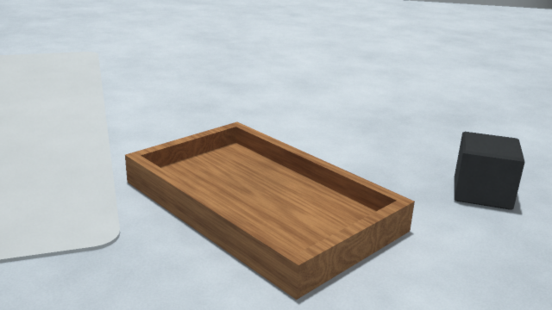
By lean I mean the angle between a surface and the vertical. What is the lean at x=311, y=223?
90°

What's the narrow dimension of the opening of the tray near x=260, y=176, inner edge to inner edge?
6.8 cm

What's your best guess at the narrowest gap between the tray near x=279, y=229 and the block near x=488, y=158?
4.4 cm

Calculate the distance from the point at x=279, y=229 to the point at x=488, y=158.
11.8 cm

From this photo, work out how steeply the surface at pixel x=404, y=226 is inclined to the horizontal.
90°

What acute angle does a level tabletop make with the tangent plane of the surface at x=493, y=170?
90°

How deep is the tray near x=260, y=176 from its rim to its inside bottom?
1.1 cm

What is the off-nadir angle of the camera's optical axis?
65°

